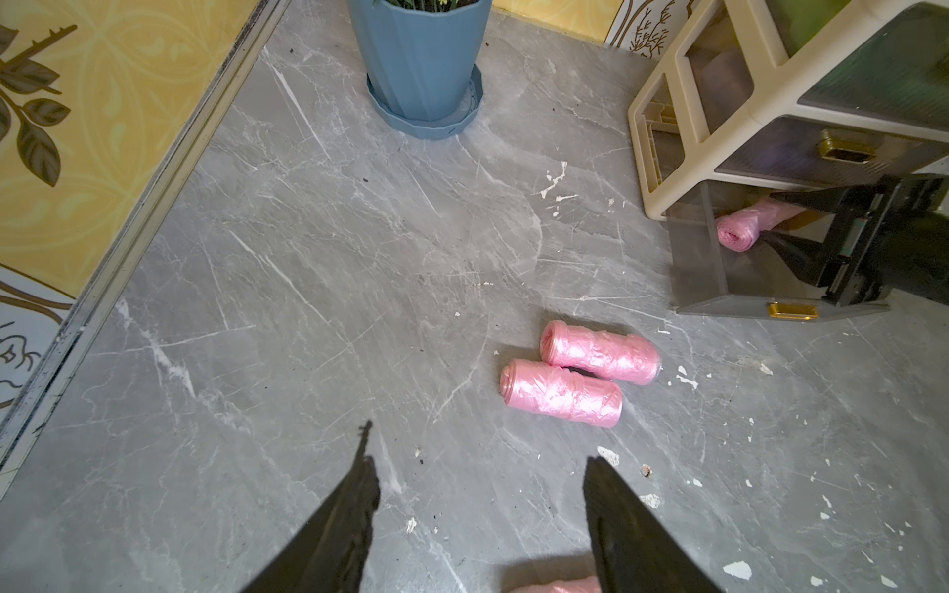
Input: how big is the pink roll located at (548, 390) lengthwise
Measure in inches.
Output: The maximum extent of the pink roll located at (548, 390) is roughly 4.0 inches.
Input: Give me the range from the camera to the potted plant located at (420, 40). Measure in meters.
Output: The camera is separated from the potted plant located at (420, 40) by 0.274 meters.
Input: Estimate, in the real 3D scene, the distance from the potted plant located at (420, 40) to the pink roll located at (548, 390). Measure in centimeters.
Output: The vector from the potted plant located at (420, 40) to the pink roll located at (548, 390) has a length of 29.1 centimeters.
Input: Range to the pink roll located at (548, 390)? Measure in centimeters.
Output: From the lens, the pink roll located at (548, 390) is about 27.3 centimeters away.
